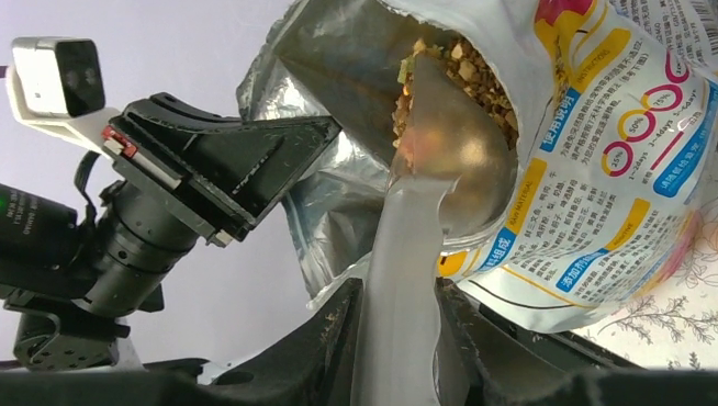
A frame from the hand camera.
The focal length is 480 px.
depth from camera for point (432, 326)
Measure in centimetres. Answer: 13 cm, roughly.
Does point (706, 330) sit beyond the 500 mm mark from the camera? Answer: no
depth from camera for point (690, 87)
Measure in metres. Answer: 0.20 m or so.
